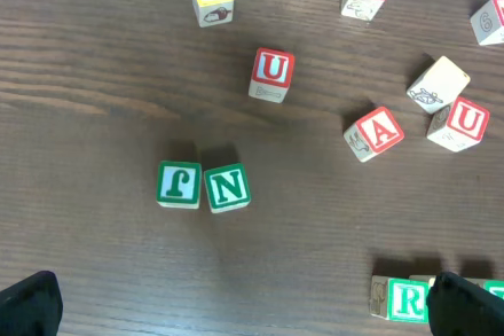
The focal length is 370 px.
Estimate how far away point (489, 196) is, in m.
0.312
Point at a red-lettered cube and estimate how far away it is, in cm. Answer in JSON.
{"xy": [373, 133], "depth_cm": 28.5}
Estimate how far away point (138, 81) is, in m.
0.313
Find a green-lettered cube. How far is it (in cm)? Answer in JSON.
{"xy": [181, 173], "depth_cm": 26.8}
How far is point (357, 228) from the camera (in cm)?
29.8
